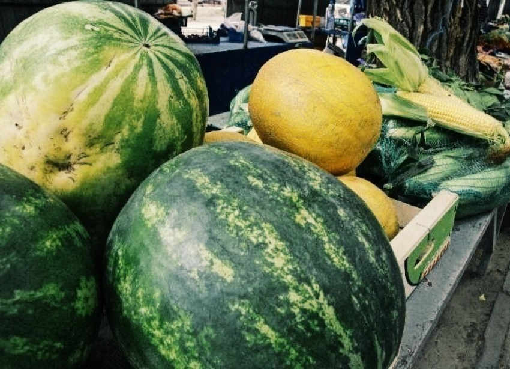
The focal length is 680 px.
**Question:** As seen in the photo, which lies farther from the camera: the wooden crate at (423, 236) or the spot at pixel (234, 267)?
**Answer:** wooden crate at (423, 236)

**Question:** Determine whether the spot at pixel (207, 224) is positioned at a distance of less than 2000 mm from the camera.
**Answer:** Yep.

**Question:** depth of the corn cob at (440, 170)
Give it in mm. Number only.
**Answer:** 1344

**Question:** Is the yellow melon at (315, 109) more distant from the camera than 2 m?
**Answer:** Nope.

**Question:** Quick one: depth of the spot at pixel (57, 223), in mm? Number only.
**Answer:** 889

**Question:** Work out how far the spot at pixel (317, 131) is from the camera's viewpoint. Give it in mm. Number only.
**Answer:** 1049

